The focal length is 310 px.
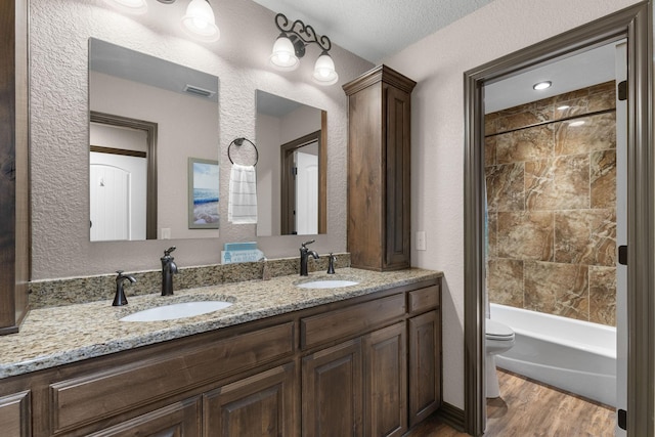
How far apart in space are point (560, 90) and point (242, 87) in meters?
2.87

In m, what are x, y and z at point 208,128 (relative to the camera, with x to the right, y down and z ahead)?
(-0.62, -0.47, 1.64)

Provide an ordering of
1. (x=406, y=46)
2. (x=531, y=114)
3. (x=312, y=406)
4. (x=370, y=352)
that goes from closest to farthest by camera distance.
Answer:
(x=312, y=406), (x=370, y=352), (x=406, y=46), (x=531, y=114)

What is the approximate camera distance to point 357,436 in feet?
4.83

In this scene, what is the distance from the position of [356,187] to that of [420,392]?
1.34m

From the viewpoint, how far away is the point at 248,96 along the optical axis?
1798 mm

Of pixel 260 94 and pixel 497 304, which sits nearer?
pixel 260 94

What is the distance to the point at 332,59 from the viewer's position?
2152 millimetres

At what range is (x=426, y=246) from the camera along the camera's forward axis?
2139 mm

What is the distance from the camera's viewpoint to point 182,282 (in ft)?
4.92

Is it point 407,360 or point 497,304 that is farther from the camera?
point 497,304

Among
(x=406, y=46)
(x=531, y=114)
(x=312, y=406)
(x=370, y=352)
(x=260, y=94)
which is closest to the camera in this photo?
(x=312, y=406)

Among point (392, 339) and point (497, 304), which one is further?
point (497, 304)

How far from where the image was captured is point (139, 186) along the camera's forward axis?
1.46 m

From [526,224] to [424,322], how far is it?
80.7 inches

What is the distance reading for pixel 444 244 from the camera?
203cm

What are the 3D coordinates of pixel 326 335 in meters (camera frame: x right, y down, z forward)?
(0.00, 0.50, 1.36)

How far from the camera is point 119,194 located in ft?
4.61

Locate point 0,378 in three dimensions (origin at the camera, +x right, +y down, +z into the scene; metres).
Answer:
(-0.72, 0.35, 0.69)

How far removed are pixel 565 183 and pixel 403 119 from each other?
75.7 inches

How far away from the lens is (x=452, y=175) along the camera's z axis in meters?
1.99

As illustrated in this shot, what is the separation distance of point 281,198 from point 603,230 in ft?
9.23

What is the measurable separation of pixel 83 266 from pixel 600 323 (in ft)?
12.3
